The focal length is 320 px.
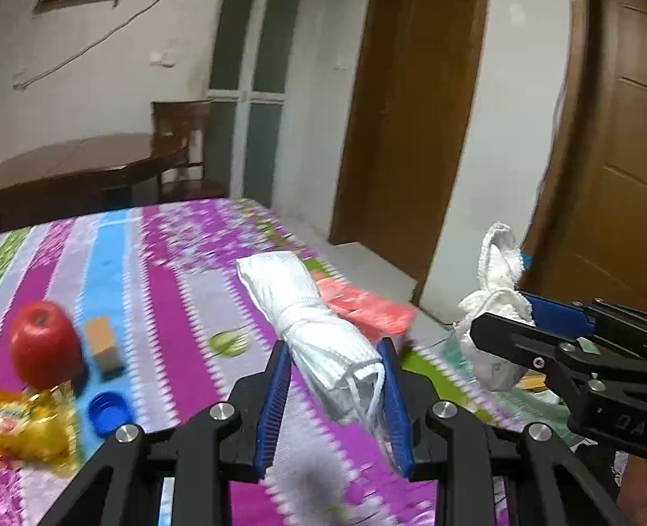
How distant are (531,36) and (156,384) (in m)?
1.64

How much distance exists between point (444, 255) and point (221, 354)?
1462 millimetres

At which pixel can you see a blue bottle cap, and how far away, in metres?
(109, 412), 0.191 metres

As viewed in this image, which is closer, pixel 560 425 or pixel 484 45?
pixel 560 425

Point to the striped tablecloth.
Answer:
[175,315]

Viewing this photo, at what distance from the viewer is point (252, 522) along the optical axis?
0.15 m

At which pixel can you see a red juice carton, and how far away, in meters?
(368, 313), 0.306 meters

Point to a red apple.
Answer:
(45, 343)

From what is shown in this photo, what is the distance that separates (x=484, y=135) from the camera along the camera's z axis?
124.4cm

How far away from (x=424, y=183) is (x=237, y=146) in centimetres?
141.5

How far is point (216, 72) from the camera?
6.271 feet

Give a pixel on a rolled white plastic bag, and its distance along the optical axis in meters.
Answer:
(315, 325), 0.113 meters

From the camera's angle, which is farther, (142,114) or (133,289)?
(142,114)

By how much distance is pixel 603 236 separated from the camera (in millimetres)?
1004

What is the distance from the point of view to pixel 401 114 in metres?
1.87

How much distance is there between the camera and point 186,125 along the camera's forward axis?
186.8 centimetres

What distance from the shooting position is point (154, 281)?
1.206 ft

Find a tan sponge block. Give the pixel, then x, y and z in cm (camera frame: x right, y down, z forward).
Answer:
(102, 350), at (-18.7, 7.1, 21.6)

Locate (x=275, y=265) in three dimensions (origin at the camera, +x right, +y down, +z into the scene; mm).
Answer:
(-21, 1, 139)

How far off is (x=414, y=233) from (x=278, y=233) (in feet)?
5.14

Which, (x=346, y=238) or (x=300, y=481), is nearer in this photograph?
(x=300, y=481)

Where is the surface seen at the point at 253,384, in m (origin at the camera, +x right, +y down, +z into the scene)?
(-0.021, 0.036, 0.090)

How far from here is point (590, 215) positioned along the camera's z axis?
3.441 ft
